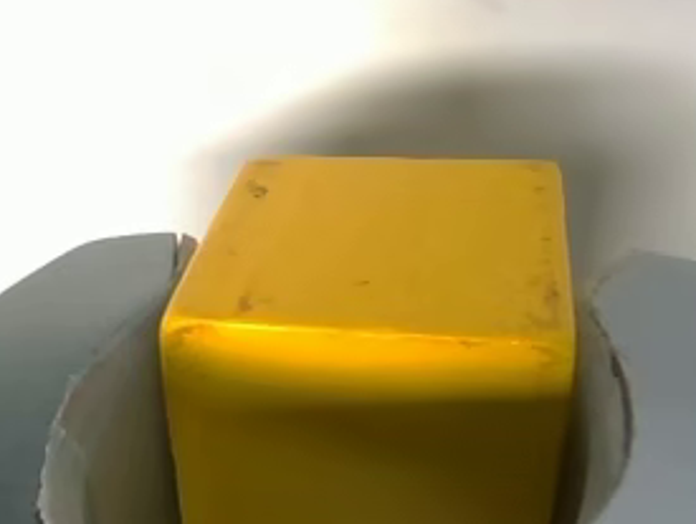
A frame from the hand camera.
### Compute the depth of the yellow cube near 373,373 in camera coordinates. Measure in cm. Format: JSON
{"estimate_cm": 9.4}

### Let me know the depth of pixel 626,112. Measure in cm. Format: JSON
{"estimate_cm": 19.4}

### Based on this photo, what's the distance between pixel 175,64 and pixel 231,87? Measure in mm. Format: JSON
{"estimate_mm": 12}

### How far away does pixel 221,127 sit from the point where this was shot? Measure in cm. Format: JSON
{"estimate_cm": 19.7}

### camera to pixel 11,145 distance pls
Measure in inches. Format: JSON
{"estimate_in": 7.9}

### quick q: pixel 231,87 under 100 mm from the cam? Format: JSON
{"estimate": false}

